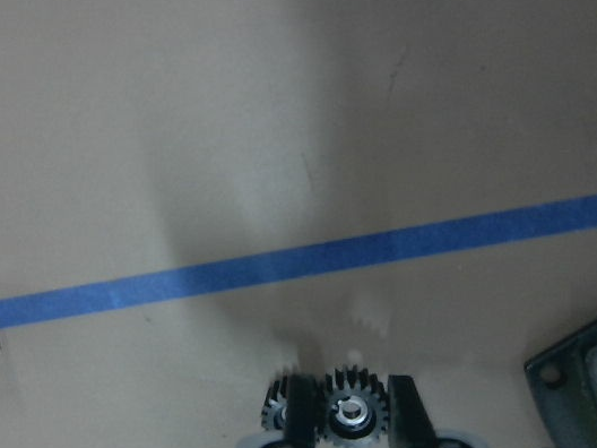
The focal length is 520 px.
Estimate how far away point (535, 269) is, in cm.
16.2
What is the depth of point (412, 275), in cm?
16.5
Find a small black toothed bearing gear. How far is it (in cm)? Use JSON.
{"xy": [355, 396], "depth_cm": 15.6}
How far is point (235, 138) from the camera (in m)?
0.159
